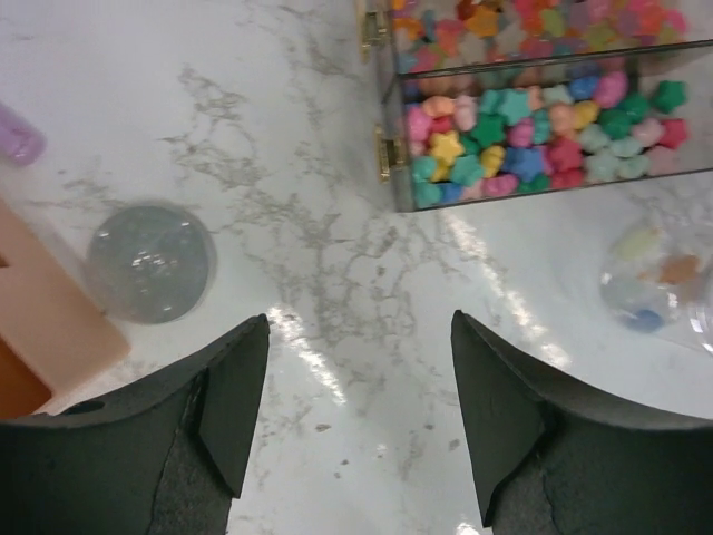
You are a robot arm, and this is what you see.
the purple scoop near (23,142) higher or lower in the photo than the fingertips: higher
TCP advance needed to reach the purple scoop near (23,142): 16.5cm
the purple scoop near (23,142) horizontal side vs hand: left
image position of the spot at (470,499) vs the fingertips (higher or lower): lower
